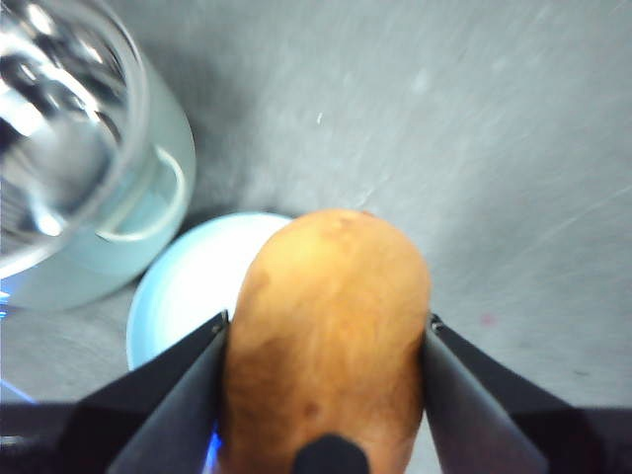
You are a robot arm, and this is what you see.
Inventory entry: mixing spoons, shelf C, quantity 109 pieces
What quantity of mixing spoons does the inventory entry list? 109 pieces
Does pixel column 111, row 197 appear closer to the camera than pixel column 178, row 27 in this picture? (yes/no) Yes
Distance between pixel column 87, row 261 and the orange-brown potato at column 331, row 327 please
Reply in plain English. 28.4 cm
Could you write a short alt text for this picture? A rounded orange-brown item between dark gripper fingers above a grey surface, with a pale round dish and a shiny pot nearby.
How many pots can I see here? Just one
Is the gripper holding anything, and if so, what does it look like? Yes, it seems to be holding a rounded orange-brown object that looks like a potato or a bread roll.
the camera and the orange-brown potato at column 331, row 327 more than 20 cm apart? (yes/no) No
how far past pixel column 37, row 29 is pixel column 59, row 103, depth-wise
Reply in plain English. Depth difference is 6.0 cm.
